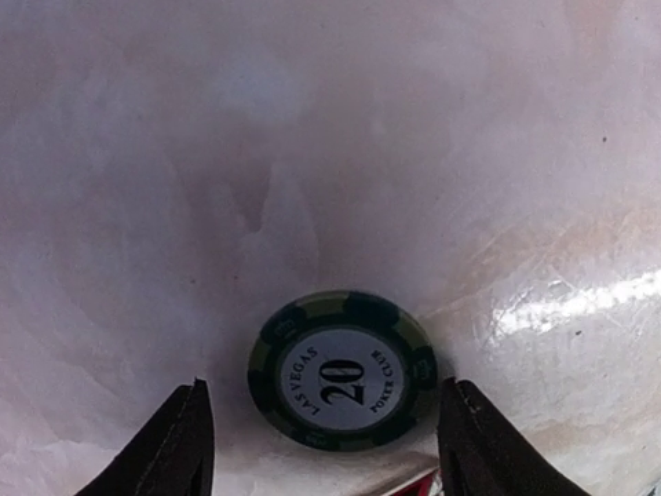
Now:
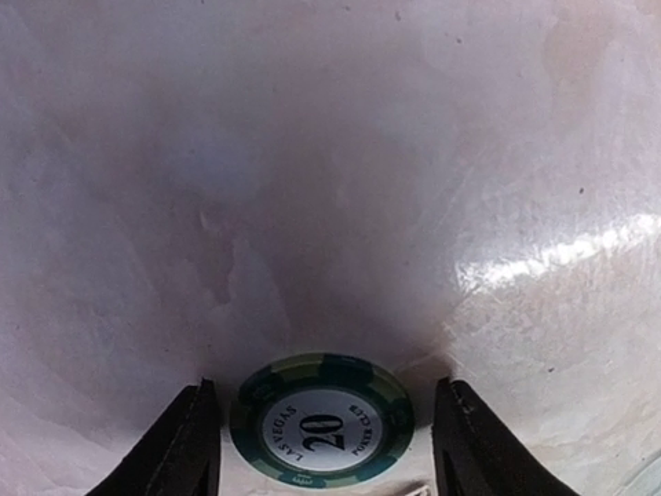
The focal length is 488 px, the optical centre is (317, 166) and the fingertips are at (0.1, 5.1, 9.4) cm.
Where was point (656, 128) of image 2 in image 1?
out of view
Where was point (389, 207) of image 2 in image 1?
[421, 139]
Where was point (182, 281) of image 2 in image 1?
[217, 206]
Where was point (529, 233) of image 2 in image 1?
[555, 177]
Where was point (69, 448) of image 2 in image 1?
[78, 394]
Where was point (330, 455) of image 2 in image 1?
[347, 411]
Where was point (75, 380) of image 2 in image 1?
[96, 315]
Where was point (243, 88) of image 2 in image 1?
[292, 22]
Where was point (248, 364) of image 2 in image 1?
[273, 301]
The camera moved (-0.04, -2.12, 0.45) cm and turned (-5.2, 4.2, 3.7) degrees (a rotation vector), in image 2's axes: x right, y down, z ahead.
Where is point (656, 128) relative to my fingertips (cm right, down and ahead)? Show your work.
Match in image 1: out of view, so can't triangulate
Estimated depth ≈ 8.0 cm
Right of the camera ≈ 6.7 cm
Down from the camera ≈ -0.7 cm
From the fingertips = (right, down, depth) - fingertips = (6.7, -0.7, 8.0) - (0.1, 5.1, 9.4) = (6.6, -5.8, -1.4) cm
Between the fingers? no
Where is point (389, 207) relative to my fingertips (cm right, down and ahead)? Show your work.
Match in image 1: (421, 139)
Lens distortion: small
With the camera's turn undone = (421, 139) rotated by (5.2, -4.2, -3.7) degrees = (382, 89)
Shift in y = 89 - 207 = -118 px
Pixels from centre = 89 - 166 = -77 px
Depth = (focal length * move down - pixels from centre * move ahead) / shift = (488 * (-2.12) - (-77) * 0.45) / (-118) = (-1034.56 - (-34.65)) / (-118) = -999.91 / (-118) = 8.5 cm
Right of the camera = (x - centre x) * depth / focal length = (389 - 317) * 8.5 / 488 = 1.3 cm
Down from the camera = (y - centre y) * depth / focal length = (207 - 166) * 8.5 / 488 = 0.7 cm
From the fingertips = (right, down, depth) - fingertips = (1.3, 0.7, 8.5) - (0.1, 5.1, 9.4) = (1.2, -4.4, -0.9) cm
Between the fingers? no
